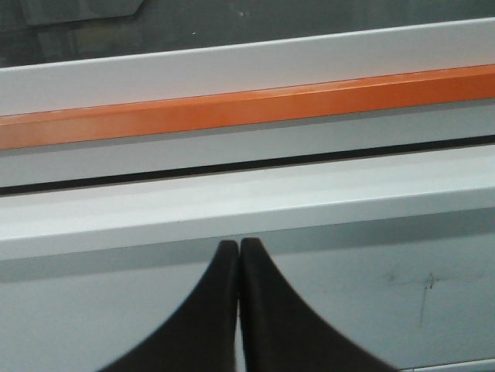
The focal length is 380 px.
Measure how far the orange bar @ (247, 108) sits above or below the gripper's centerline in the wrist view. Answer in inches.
Up: 0.3 inches
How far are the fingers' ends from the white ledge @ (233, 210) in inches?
6.7 inches
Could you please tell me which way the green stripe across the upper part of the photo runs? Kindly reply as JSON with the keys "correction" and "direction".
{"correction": "the stripe is orange, not green", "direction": "roughly horizontal, rising slightly to the right"}
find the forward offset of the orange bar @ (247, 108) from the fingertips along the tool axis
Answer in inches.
7.4 inches
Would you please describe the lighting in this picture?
Soft and fairly even
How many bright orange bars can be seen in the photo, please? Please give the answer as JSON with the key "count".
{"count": 1}
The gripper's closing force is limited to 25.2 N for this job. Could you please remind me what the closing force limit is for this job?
25.2 N
